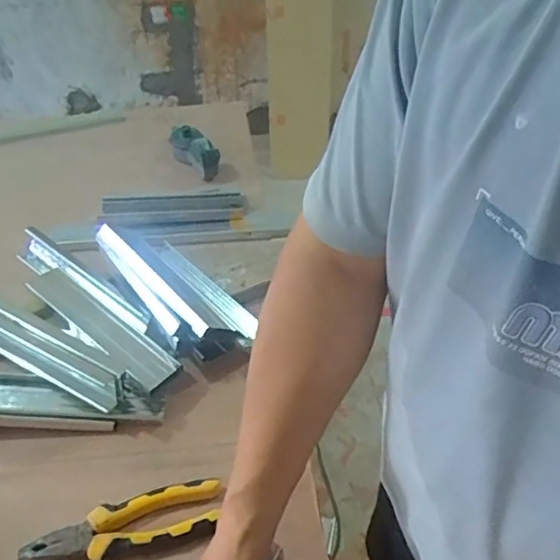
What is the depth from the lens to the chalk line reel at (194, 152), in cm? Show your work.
Edges: (170, 133), (219, 169)
Real size across the line of sight ≈ 11.9 cm
Size in the image = √((219 − 170)² + (169 − 133)²) = 61 px
Focal length ≈ 540 px
Depth = focal length × real size / size in the image = 540 × 11.9 / 61 = 105.3 cm
